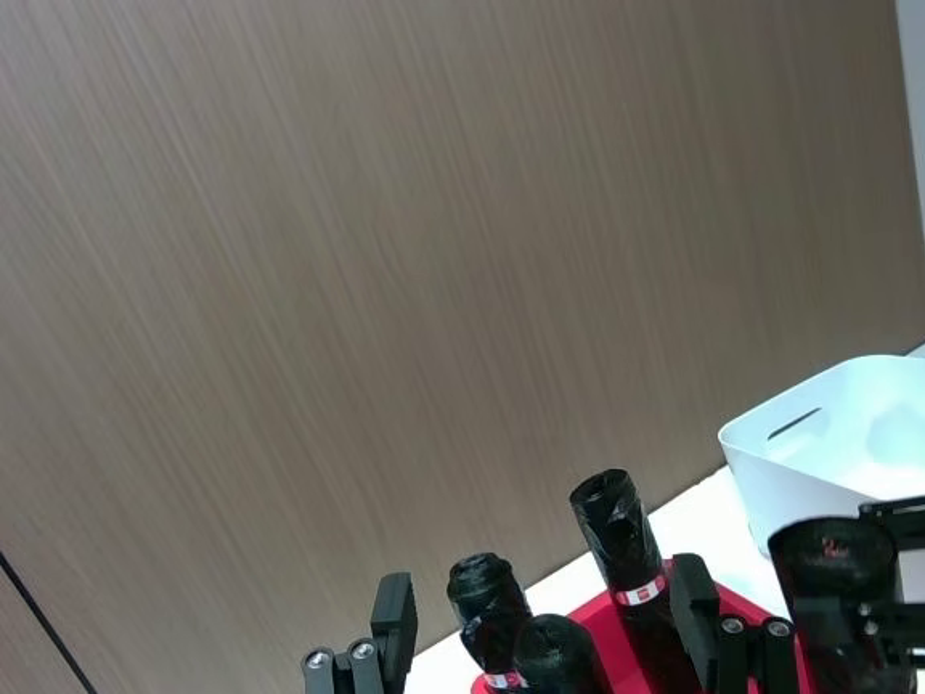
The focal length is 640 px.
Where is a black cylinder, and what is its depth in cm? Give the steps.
Pixel: (558, 665)
Edge pixels: (524, 679), (600, 659)
Span in the image = sqrt((600 - 524)^2 + (679 - 659)^2) = 79 px
Real span: about 3.7 cm
Depth = focal length * real span / span in the image = 640 * 3.7 / 79 = 30.0 cm
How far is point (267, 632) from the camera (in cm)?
51.3
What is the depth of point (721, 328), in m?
0.683
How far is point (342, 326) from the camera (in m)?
0.511
